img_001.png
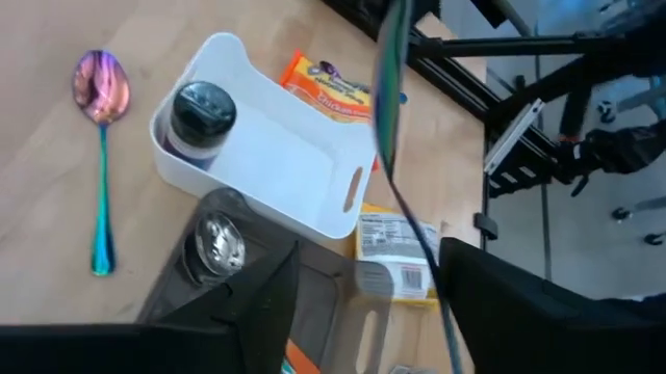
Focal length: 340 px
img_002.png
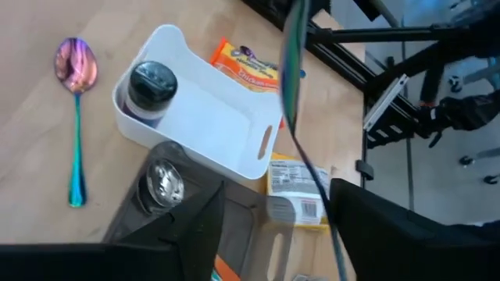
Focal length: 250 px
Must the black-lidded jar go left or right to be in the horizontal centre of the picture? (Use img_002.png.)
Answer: right
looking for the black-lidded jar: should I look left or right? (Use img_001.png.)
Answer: left
